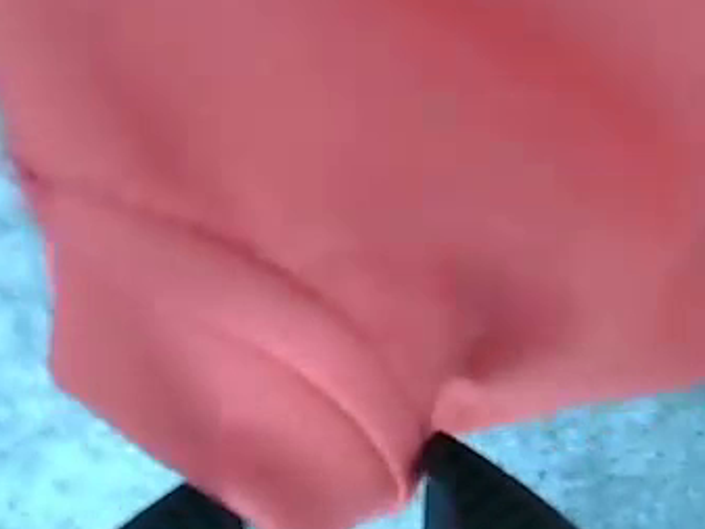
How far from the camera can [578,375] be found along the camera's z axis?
145mm

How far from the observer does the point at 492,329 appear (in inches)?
5.39

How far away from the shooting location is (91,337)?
0.124 meters

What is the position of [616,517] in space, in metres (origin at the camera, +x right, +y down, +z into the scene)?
(0.054, 0.052, 0.192)

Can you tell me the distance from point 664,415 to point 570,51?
8.6 cm

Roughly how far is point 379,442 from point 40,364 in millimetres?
51

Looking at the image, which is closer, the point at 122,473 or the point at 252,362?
the point at 252,362

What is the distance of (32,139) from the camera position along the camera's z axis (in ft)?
0.359

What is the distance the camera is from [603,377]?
147 millimetres

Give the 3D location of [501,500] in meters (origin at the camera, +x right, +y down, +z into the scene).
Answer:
(0.018, 0.029, 0.116)

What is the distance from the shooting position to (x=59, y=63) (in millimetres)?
102

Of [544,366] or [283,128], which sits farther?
[544,366]

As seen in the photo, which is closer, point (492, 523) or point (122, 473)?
point (492, 523)

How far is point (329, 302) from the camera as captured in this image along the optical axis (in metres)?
0.126

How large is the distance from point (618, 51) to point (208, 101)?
0.050 meters

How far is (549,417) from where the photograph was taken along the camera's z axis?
16.8 cm

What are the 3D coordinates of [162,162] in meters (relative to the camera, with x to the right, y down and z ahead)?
(-0.022, -0.012, 0.112)

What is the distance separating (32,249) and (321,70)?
0.150 feet

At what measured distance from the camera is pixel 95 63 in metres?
0.103

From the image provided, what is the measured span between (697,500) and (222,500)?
118 mm
